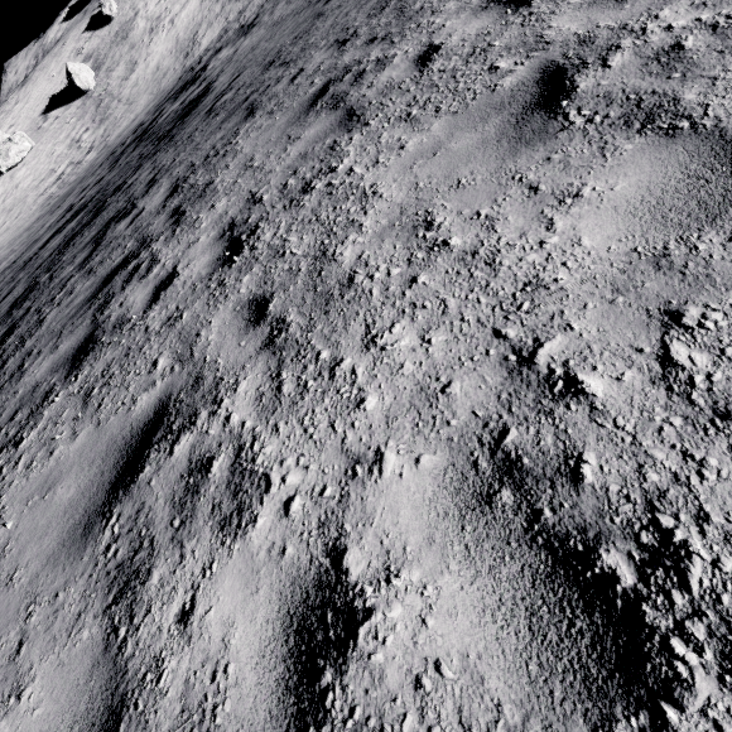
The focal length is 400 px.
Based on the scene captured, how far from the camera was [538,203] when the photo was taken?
251cm

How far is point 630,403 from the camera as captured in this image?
5.41 feet

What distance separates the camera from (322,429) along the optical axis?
2235 millimetres

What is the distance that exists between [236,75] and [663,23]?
1367 centimetres

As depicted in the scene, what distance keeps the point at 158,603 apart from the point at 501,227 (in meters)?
2.86

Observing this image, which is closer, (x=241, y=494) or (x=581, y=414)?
(x=581, y=414)

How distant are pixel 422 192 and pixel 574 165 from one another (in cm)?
104

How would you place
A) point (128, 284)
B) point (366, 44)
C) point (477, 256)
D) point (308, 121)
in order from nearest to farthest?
point (477, 256) < point (128, 284) < point (308, 121) < point (366, 44)

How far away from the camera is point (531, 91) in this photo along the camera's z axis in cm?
327

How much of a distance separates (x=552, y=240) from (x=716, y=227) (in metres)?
0.70

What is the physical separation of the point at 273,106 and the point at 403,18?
252 cm

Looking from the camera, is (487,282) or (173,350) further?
(173,350)

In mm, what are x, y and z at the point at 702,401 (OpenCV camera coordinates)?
(1258, 136, 1546)

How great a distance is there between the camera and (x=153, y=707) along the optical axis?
1739mm

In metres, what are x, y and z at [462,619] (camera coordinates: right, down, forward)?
(0.35, 0.92, 1.47)

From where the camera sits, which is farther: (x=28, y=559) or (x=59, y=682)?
(x=28, y=559)

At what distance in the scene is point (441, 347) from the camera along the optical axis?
7.24 feet

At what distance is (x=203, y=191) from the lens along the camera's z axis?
607 cm

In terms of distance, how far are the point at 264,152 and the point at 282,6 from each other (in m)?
19.1

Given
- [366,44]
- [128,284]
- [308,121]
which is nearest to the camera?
[128,284]

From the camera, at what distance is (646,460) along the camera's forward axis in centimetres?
151

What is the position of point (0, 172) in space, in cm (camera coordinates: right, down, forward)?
(-2975, -1573, 3223)

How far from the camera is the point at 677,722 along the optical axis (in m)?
1.13
